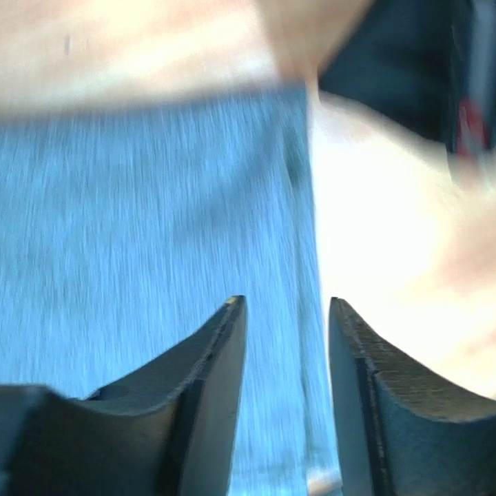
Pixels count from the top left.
To reach the cloth near (54, 238), the hand has to go left.
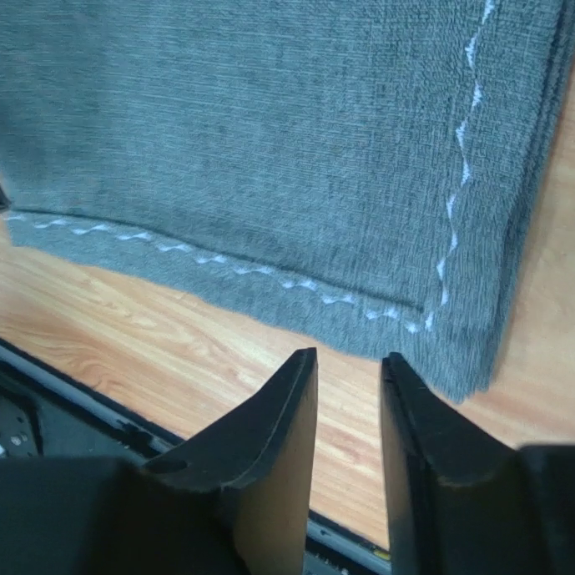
To reach the cloth near (274, 153), the hand has to go left.
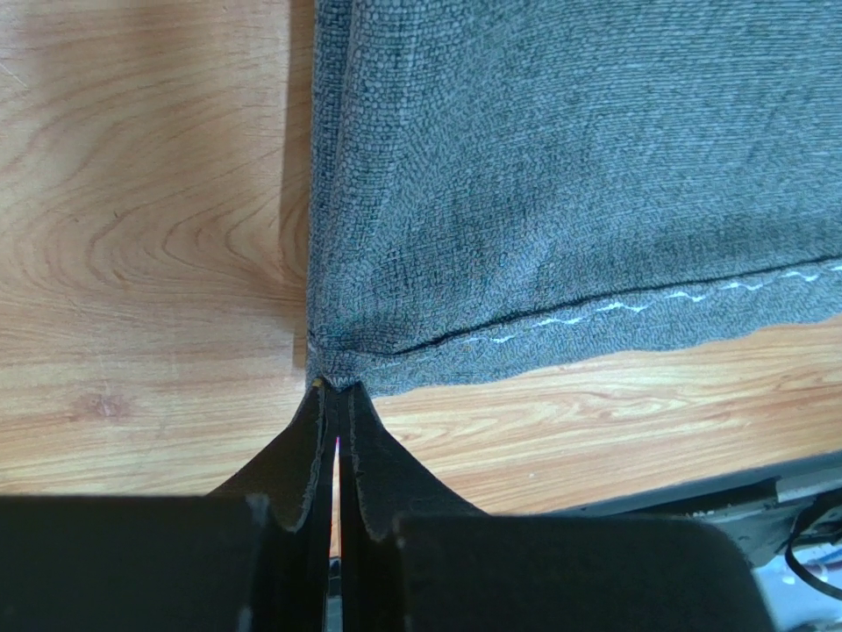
To reach the cloth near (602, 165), the hand has to go right.
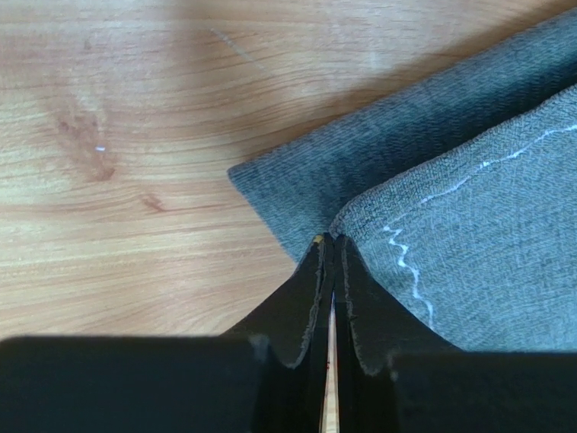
To reach the cloth near (453, 124), the hand has to go right.
